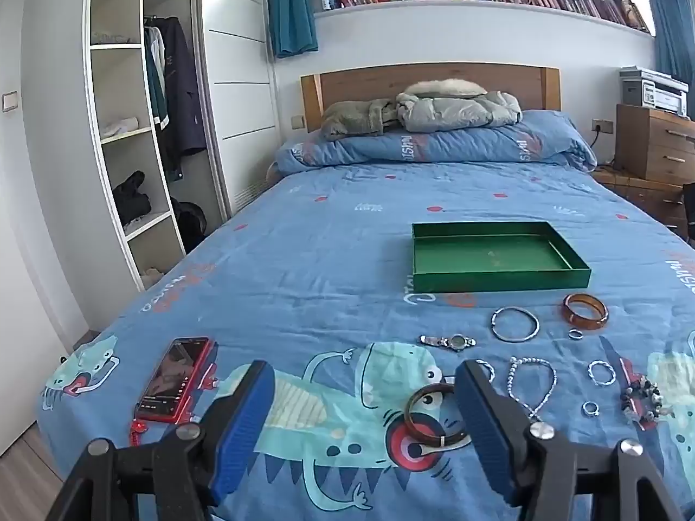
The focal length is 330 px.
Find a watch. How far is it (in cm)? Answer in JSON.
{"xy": [458, 342], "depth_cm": 40.7}
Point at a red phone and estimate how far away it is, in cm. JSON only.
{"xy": [187, 366], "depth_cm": 41.9}
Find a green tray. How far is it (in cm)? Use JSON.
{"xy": [464, 256], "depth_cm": 59.7}
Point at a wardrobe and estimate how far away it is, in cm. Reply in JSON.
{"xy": [112, 85], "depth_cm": 93.3}
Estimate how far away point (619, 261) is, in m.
0.525
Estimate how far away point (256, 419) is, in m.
0.093
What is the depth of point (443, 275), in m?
0.486
